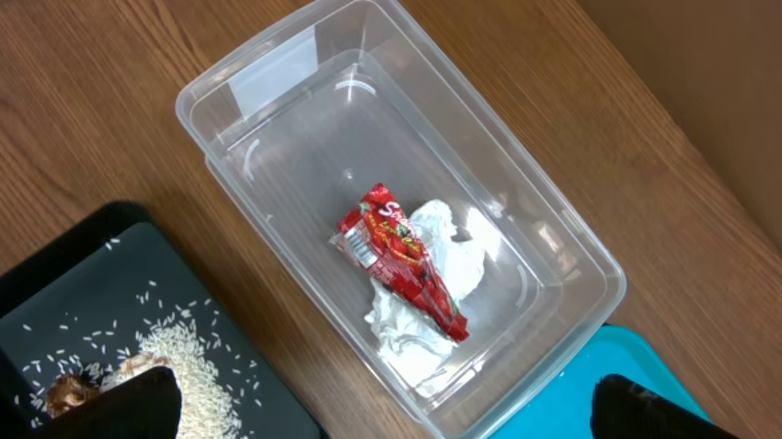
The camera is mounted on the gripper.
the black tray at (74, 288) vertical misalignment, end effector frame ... Down 12 centimeters.
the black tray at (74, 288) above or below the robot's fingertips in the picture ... Above.
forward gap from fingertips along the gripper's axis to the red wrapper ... 23 centimeters.
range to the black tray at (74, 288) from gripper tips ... 37 centimeters.
